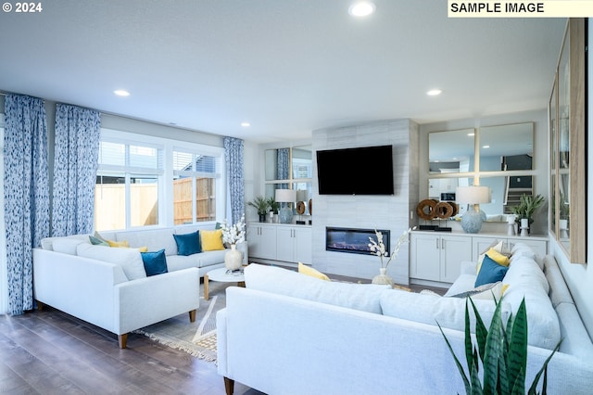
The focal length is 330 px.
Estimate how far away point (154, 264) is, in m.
3.426
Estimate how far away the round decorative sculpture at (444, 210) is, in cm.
527.7
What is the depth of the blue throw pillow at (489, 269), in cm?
270.3
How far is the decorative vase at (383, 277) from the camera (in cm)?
303.7
